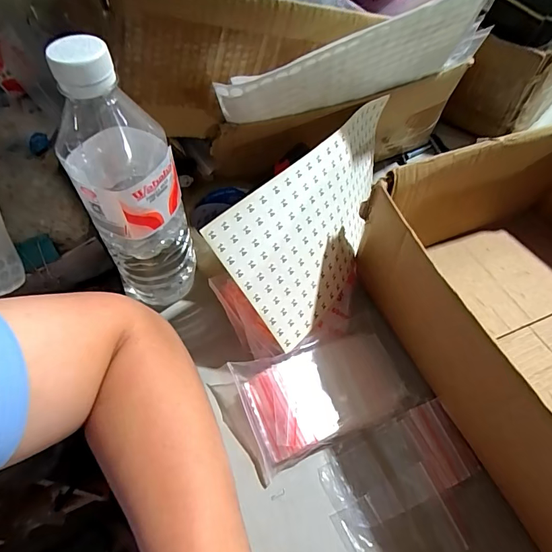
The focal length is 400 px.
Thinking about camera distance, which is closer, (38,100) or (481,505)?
(481,505)

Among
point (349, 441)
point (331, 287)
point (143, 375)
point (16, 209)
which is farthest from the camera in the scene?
point (16, 209)

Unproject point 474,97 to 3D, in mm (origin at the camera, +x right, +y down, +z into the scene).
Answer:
(253, -226, 503)

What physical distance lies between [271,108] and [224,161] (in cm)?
7.1

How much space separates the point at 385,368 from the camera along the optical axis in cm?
34.6

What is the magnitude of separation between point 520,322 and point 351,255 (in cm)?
17.2

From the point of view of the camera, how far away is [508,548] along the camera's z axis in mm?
274

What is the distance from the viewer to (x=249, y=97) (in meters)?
0.31

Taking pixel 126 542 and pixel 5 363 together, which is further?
pixel 126 542

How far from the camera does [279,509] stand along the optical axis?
0.29 metres

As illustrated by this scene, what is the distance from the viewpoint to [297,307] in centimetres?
32.7

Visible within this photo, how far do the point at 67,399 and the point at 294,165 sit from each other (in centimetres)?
22.7

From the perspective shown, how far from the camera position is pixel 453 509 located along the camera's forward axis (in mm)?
287

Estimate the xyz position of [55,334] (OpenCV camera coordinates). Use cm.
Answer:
(-13.3, 3.5, 23.9)

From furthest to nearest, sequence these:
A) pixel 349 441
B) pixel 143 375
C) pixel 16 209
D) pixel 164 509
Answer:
pixel 16 209
pixel 349 441
pixel 143 375
pixel 164 509

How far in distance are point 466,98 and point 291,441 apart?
47.5cm

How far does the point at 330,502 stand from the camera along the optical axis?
0.29 m

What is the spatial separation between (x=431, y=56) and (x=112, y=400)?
1.276 ft

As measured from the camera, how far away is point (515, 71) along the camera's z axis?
1.503ft

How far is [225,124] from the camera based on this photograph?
1.111 ft

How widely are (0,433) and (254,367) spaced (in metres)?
0.17

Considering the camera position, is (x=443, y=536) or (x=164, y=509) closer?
(x=164, y=509)

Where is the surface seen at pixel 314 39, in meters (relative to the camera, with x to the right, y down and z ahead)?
(0.030, -0.184, 0.308)
